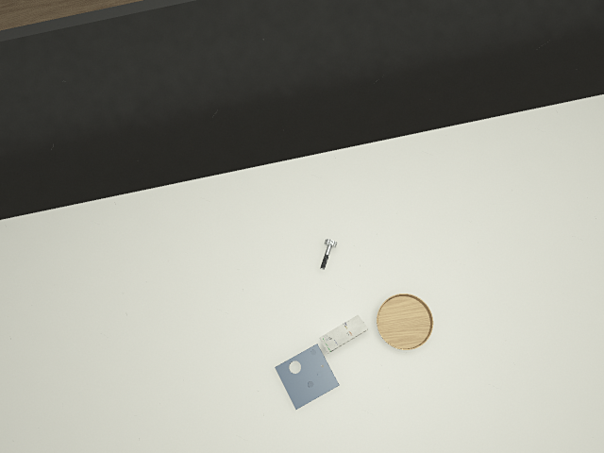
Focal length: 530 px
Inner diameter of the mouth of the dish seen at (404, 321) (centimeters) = 10
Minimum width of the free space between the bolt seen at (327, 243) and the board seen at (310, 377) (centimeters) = 14
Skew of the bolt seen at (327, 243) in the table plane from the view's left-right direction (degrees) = 71
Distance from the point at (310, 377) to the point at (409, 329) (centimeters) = 20
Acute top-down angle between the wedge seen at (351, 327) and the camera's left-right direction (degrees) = 30
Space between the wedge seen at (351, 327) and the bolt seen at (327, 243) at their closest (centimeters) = 10
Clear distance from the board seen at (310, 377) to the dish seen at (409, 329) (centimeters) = 11
